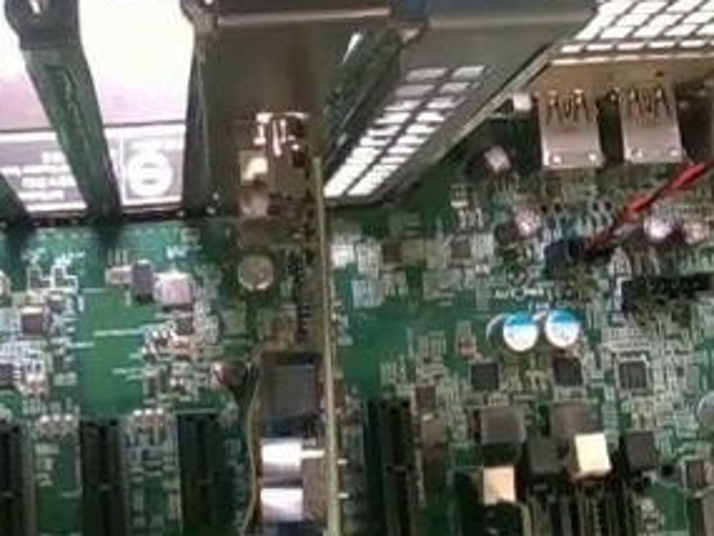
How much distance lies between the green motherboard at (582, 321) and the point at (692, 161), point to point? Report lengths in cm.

4.4 centimetres

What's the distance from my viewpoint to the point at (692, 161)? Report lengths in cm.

23.5 centimetres

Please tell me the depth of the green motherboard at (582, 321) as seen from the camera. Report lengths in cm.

23.1 centimetres

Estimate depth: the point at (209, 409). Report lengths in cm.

21.1 centimetres

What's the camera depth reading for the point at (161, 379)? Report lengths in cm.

21.1 centimetres

